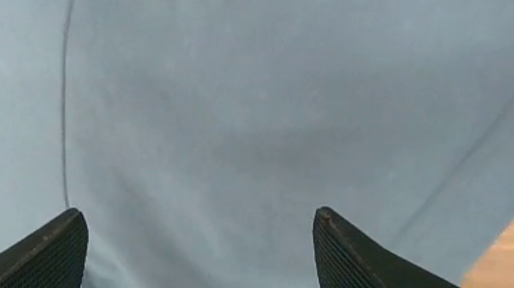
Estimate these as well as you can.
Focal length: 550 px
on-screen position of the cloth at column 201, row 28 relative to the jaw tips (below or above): above
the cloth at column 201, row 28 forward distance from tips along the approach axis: 9.7 centimeters
